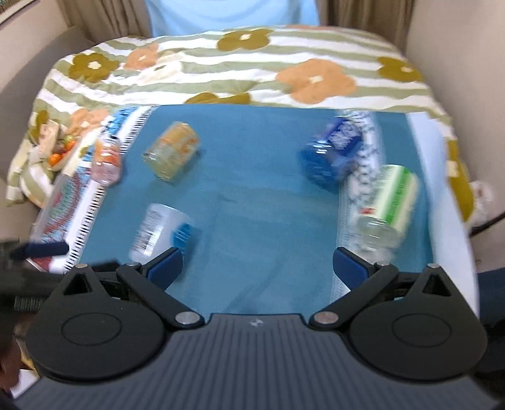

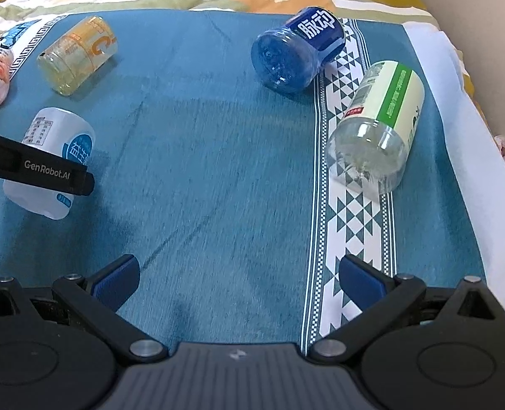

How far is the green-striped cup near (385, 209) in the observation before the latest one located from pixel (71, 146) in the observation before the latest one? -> approximately 104.8 centimetres
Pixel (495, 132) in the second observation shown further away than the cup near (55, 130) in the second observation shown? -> yes
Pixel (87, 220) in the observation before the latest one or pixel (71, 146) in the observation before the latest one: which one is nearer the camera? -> pixel (87, 220) in the observation before the latest one
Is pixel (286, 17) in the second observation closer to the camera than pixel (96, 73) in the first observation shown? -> yes
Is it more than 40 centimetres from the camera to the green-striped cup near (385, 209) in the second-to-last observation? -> no
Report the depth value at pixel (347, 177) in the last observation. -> approximately 25.7 centimetres
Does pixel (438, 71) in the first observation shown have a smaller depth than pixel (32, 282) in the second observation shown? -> no
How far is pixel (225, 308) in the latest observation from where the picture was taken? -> approximately 20.8 centimetres
